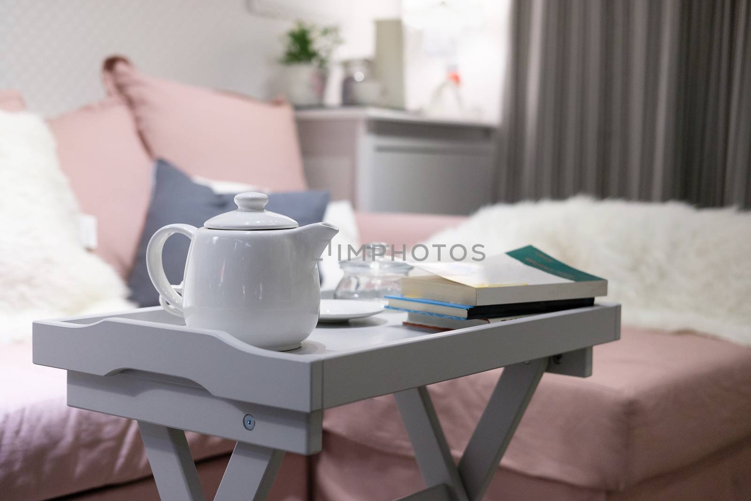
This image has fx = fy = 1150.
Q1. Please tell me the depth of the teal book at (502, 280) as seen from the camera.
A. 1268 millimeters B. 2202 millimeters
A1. A. 1268 millimeters

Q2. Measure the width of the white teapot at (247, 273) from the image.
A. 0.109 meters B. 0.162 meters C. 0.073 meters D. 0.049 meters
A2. B. 0.162 meters

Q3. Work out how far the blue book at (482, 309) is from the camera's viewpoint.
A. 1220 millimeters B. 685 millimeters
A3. A. 1220 millimeters

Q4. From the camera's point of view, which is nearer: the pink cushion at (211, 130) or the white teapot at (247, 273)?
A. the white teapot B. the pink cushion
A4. A. the white teapot

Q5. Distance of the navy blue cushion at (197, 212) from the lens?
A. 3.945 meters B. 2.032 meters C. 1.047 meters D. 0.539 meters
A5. B. 2.032 meters

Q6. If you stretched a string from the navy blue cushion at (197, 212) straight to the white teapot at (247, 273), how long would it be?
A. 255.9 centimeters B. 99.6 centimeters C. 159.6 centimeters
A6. B. 99.6 centimeters

